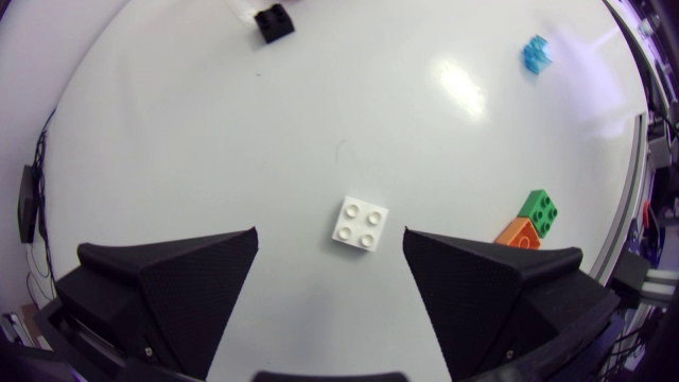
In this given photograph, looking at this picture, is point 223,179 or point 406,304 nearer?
point 406,304

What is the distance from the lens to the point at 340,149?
0.19 m

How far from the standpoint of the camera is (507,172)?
0.17 m

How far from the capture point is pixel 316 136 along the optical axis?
0.630 feet

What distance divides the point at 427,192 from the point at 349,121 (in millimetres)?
84

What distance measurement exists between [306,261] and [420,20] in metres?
0.25

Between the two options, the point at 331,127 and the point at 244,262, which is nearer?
the point at 244,262

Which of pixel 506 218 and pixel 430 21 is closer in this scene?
pixel 506 218

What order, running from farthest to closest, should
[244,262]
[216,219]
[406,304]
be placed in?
[216,219]
[406,304]
[244,262]

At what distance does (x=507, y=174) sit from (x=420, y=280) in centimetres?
15.4

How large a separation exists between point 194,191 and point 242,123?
7.7 centimetres

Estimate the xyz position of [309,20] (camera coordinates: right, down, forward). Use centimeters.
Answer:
(-2.1, -15.5, 20.9)

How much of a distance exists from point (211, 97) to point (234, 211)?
11.4 centimetres

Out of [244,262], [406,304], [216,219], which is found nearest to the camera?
[244,262]

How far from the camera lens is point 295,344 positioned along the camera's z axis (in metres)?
0.17

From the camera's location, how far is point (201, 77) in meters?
0.21

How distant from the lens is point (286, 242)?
183mm

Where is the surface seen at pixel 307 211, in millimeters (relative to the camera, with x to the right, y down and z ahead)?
(-17, 30, 185)

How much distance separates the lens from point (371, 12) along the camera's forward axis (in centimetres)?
20.4

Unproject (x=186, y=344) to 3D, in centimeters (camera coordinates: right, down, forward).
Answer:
(-4.1, 4.9, 4.7)

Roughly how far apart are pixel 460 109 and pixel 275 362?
285mm

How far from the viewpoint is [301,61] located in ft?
0.66

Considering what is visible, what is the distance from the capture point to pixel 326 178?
0.19 m
